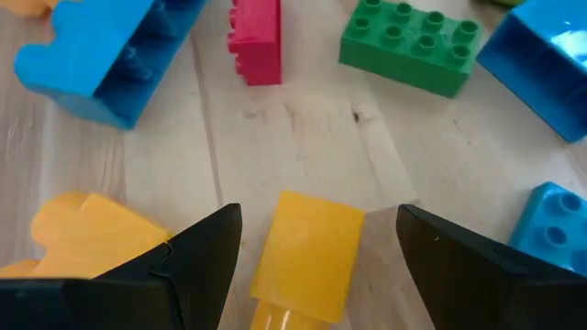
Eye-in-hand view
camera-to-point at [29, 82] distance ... 13.9 cm
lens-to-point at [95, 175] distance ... 15.1 cm
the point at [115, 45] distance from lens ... 14.4 cm
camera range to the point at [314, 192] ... 14.2 cm
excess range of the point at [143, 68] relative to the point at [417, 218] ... 6.5 cm
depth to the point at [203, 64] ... 17.4 cm
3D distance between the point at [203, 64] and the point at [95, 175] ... 8.4 cm
